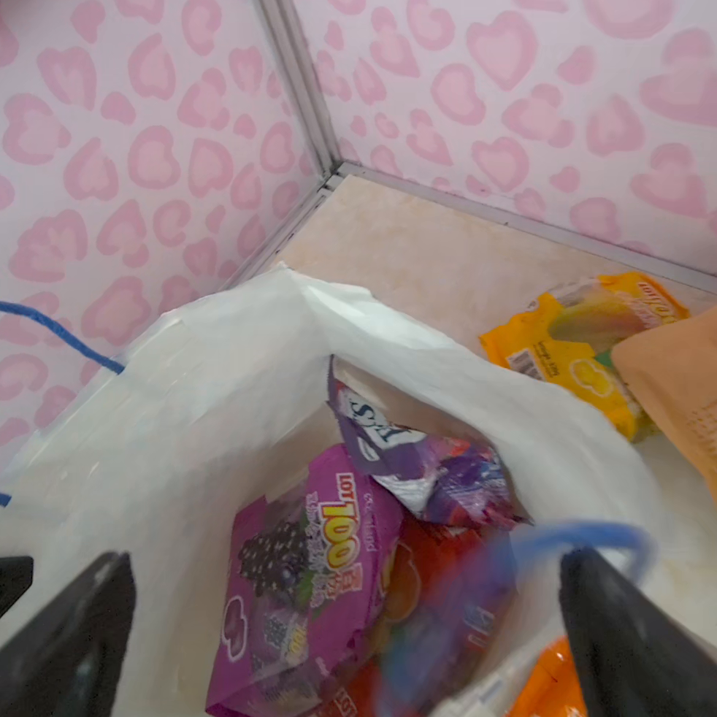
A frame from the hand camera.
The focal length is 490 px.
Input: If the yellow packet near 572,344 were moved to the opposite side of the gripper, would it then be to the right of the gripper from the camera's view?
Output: No
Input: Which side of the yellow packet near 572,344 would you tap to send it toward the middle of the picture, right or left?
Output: Right
